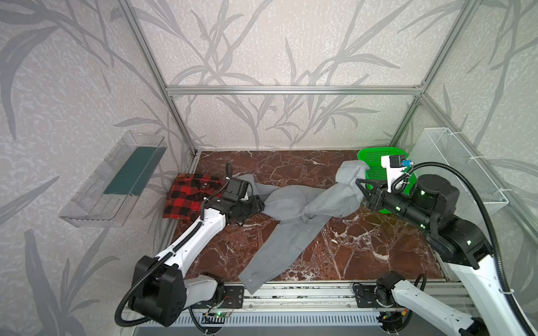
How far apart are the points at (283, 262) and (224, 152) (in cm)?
71.8
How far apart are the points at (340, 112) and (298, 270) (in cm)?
79.4
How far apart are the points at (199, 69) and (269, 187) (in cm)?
62.8
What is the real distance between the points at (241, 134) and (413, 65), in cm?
90.5
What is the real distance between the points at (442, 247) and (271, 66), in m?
0.869
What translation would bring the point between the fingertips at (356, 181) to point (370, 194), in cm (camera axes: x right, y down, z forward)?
2.2, 3.4, -4.4
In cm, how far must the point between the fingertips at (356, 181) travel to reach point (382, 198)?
10.2
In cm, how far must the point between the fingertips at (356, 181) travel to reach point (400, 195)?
12.8
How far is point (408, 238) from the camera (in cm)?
90.2
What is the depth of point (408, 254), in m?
0.862
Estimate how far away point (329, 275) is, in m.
0.808
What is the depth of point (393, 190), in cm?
49.3
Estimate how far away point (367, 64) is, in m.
0.909
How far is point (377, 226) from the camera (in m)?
0.944
